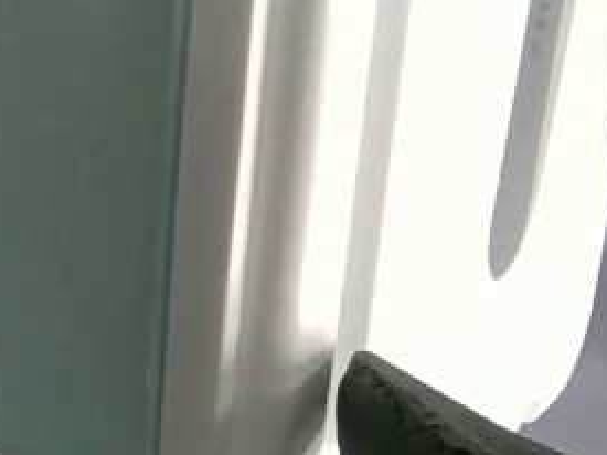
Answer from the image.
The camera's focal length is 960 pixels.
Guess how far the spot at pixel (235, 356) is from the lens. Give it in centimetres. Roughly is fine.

14cm

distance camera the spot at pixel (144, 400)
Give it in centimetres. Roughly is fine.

15cm

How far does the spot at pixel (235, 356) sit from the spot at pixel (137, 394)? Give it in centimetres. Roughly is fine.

2cm

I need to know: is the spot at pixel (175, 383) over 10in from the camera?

no

